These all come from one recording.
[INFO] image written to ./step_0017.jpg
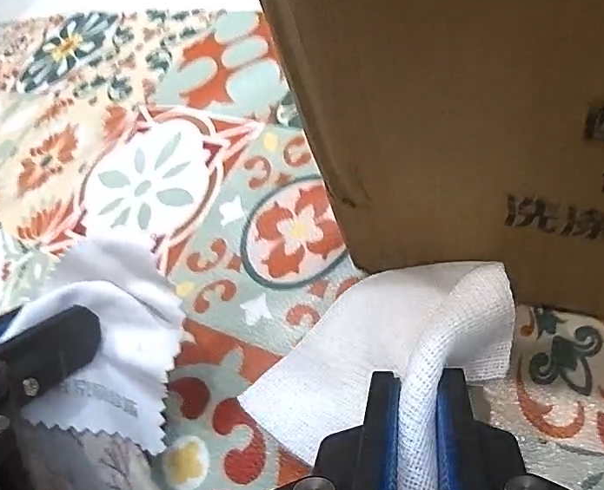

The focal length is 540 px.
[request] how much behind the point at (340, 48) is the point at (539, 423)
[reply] 4.7 cm
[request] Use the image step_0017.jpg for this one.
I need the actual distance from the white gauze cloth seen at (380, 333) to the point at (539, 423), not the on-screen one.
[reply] 6.4 cm
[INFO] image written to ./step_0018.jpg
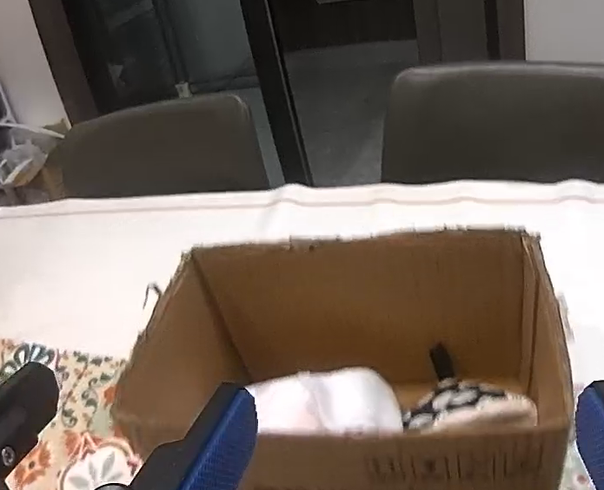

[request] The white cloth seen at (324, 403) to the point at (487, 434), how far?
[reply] 13.2 cm
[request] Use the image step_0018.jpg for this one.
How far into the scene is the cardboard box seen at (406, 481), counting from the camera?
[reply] 23.8 cm
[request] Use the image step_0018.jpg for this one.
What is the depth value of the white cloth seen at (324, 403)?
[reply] 31.8 cm
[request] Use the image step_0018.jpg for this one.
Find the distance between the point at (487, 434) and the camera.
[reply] 20.4 cm
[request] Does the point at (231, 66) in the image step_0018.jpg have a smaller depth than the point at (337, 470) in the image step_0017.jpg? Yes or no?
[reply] No
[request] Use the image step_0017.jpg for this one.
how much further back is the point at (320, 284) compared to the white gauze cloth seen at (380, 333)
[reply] 6.3 cm
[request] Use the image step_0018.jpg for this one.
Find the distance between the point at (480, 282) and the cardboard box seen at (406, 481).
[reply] 15.0 cm
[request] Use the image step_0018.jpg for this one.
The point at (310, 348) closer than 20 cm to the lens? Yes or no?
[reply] No
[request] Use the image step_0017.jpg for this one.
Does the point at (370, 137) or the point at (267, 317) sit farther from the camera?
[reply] The point at (267, 317)
